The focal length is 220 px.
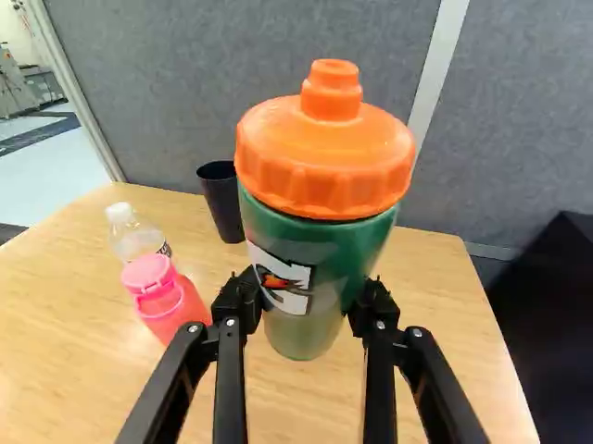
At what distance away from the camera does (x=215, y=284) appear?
0.43 meters

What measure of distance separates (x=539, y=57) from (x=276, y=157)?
54.0 cm

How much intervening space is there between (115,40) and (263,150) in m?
0.70

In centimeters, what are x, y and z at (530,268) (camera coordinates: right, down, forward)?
(54.3, 9.3, 52.3)

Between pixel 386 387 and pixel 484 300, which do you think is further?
pixel 484 300

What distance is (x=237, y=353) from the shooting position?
0.353ft

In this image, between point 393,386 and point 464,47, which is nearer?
point 393,386

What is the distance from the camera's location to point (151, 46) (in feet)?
1.54

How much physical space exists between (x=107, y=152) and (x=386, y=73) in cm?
80.2

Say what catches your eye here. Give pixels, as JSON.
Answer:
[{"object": "green bottle", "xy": [320, 237]}]

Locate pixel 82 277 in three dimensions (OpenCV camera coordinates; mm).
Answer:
(-443, 96, 435)

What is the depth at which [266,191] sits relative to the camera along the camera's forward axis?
0.224ft

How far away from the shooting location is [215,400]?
0.287ft

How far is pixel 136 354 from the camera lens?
33.2 centimetres

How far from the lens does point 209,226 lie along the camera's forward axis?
1.855ft

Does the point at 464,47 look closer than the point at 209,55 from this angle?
Yes

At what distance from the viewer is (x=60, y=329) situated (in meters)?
0.35

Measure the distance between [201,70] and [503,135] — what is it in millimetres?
632
